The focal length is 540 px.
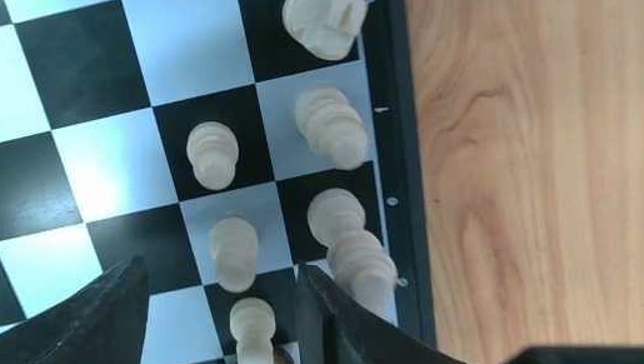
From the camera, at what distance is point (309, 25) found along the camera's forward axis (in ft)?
0.42

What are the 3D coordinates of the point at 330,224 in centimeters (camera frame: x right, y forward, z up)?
(0.2, 16.2, -1.3)

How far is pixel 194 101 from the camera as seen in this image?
158mm

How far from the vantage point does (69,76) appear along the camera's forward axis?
149mm

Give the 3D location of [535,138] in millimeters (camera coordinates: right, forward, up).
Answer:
(73, 201, 15)

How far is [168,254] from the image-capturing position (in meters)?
0.17

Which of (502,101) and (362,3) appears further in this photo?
(502,101)

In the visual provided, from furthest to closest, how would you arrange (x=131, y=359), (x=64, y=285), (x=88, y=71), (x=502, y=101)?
(x=502, y=101), (x=64, y=285), (x=88, y=71), (x=131, y=359)

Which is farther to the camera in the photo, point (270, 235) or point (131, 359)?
point (270, 235)

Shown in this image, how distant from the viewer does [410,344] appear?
86 mm

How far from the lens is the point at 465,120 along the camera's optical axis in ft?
0.64

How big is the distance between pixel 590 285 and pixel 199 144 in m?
0.17

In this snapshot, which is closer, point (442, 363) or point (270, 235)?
point (442, 363)

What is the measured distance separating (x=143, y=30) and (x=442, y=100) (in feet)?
0.33

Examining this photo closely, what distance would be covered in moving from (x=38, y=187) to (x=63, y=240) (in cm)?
2.0

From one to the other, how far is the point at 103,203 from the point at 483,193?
0.13m

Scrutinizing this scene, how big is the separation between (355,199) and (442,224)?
0.161 ft

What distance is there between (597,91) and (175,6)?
144 millimetres

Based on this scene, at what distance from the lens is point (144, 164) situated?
0.16 metres

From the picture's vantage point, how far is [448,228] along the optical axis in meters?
0.21

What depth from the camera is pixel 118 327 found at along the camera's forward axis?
4.15 inches

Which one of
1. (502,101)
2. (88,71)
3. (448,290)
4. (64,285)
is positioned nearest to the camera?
(88,71)

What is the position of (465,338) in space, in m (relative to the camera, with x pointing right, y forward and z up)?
(0.058, 0.228, -0.064)
